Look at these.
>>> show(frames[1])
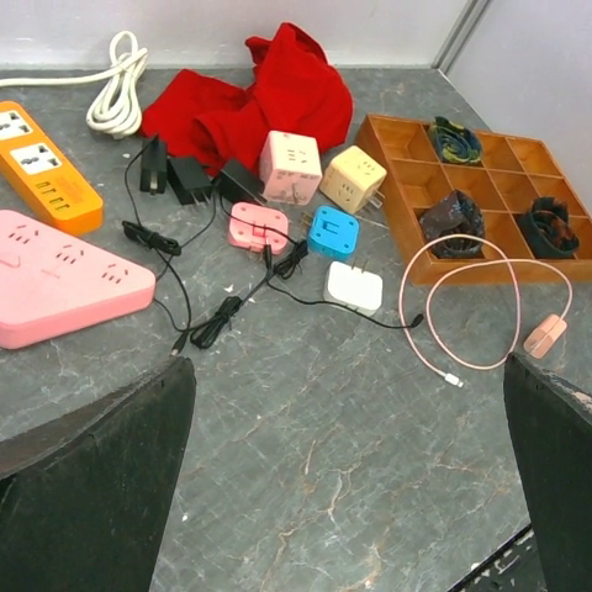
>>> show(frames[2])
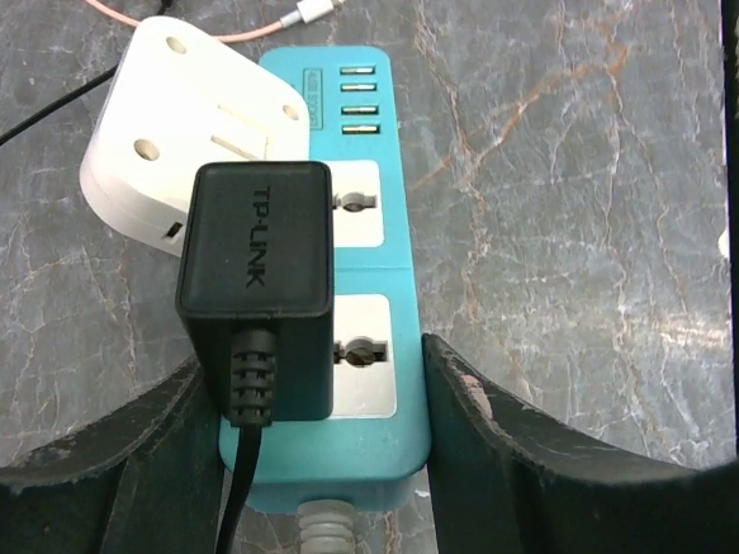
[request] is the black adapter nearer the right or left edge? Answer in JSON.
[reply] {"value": "left"}
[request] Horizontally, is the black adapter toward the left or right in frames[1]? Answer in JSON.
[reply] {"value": "left"}
